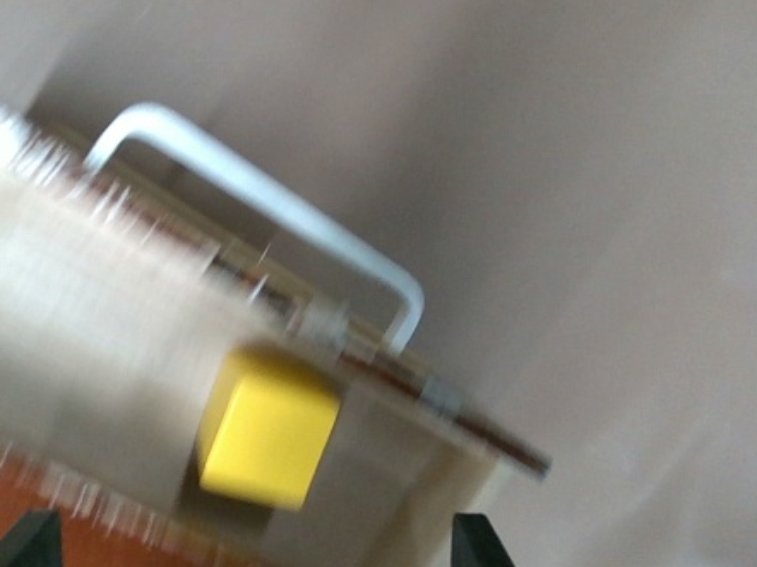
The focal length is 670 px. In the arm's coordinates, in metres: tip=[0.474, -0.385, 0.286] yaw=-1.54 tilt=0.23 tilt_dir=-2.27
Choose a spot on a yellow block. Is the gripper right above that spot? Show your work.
Yellow block: at (269, 427)
Going straight down, the gripper lands at: (217, 320)
Error right in the image ~ 0.020 m
Error up in the image ~ -0.041 m
Image right, in the arm's axes = (cos(yaw), sin(yaw)) = (cos(-1.54), sin(-1.54)) = (0.031, -1.000)
Image up, in the arm's axes = (-sin(yaw), cos(yaw)) = (1.000, 0.031)
Move = error right * image right + error up * image up = 0.020 * (0.031, -1.000) + (-0.041) * (1.000, 0.031) = (-0.040, -0.021) m
New position = tip + move = (0.474, -0.385) + (-0.040, -0.021) = (0.434, -0.406) m
Distance to move = sqrt((-0.040)**2 + (-0.021)**2) = 0.045 m
Lined up (within 0.02 m)? 0.045 >= 0.02, so no
